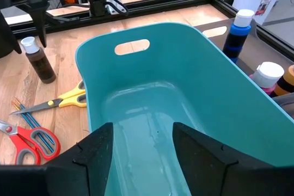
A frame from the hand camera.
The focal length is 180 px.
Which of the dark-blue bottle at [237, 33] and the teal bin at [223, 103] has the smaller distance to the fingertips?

closer: the teal bin

